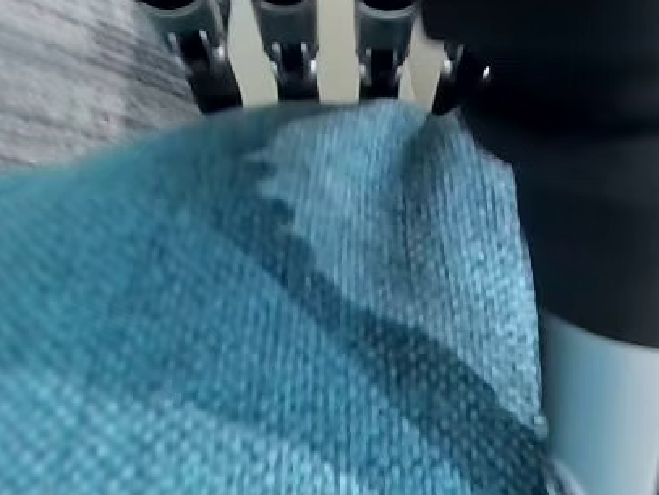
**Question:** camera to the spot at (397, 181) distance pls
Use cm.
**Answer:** 11.9 centimetres.

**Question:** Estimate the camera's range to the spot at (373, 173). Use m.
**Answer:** 0.119 metres.

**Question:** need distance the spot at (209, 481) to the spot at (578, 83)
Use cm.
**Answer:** 7.3 centimetres.

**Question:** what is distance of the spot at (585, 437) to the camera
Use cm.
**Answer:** 6.5 centimetres.

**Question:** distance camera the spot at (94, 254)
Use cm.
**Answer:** 10.2 centimetres.

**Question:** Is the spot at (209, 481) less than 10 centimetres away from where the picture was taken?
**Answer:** Yes.

